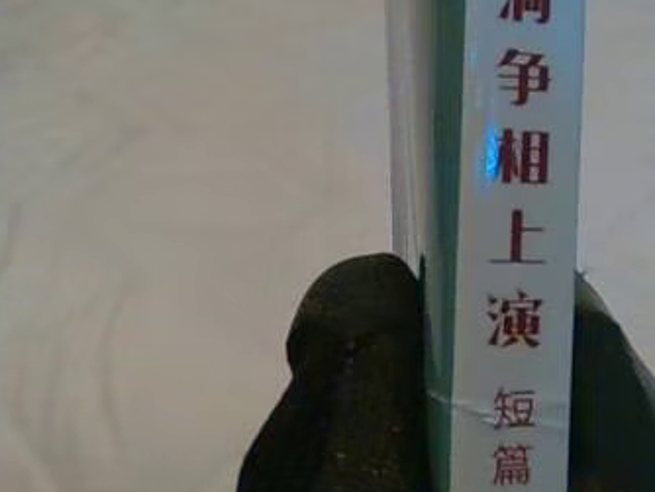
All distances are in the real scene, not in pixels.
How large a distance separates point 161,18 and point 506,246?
672 mm

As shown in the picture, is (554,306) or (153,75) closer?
(554,306)

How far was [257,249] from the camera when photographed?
0.433 metres

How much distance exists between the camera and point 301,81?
1.843 ft

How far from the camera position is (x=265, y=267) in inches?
16.57

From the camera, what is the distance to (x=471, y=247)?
0.197ft

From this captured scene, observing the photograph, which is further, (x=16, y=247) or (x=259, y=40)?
(x=259, y=40)

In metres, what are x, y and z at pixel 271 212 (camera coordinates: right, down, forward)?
(-0.031, -0.019, 0.454)

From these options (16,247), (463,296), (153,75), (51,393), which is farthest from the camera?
(153,75)

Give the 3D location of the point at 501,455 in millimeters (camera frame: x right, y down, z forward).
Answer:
(13, 16, 60)

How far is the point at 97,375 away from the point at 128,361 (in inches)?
0.60

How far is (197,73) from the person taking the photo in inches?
23.52

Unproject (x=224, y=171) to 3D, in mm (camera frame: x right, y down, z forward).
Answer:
(-62, -45, 494)

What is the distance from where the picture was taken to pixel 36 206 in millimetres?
497

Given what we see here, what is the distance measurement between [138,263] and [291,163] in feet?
0.361

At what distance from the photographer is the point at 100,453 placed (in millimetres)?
361

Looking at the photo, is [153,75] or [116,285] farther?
[153,75]

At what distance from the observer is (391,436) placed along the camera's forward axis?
0.206 feet

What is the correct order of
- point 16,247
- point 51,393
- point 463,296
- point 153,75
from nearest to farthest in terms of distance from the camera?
point 463,296 < point 51,393 < point 16,247 < point 153,75

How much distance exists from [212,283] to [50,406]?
96 mm

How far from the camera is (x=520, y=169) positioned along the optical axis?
0.199 ft

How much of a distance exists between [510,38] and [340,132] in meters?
0.448

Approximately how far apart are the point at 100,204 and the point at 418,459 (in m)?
0.451
